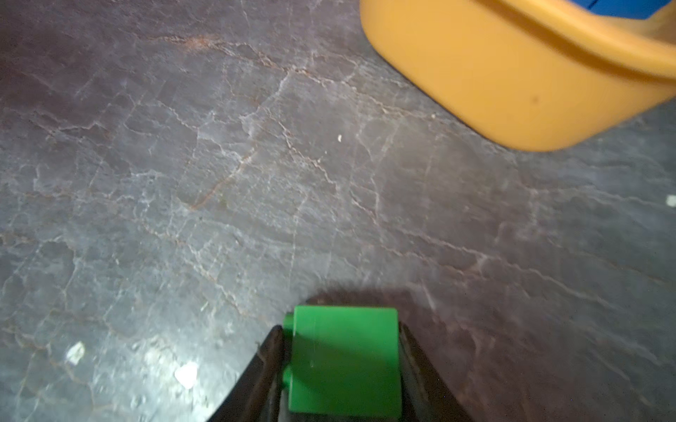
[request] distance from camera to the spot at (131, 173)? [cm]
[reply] 12.3 cm
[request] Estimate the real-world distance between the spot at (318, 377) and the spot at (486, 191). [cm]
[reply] 11.0 cm
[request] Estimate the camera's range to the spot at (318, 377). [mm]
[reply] 80 mm
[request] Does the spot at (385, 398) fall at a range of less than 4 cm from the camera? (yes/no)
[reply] no
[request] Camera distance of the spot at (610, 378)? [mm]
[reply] 97 mm
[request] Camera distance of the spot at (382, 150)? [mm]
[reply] 127 mm
